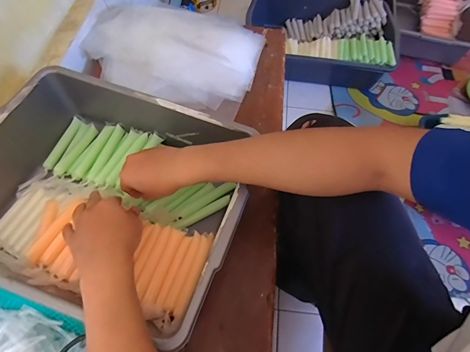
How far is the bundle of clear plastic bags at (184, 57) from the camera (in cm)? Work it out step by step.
Endpoints: (90, 30), (253, 78)
True span ≈ 38.4 cm
Apparent span = √((253 − 90)² + (78 − 30)²) = 170 px
Focal length ≈ 310 px
Distance from the camera = focal length × true span / apparent span = 310 × 38.4 / 170 = 70.0 cm
